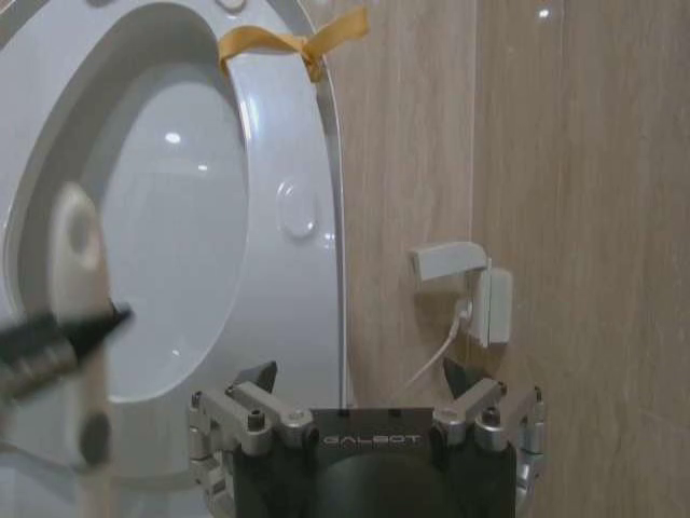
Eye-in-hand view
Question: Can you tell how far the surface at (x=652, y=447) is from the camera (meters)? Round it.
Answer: I'd say 0.35 meters.

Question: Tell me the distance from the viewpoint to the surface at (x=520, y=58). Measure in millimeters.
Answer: Estimated at 574 millimeters.

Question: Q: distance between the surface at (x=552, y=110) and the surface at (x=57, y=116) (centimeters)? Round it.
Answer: 60 centimeters

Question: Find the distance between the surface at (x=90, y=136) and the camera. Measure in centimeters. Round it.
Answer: Around 35 centimeters.

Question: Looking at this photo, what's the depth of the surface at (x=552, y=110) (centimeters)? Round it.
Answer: 50 centimeters or so.

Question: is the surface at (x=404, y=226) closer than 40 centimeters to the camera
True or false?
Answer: False.

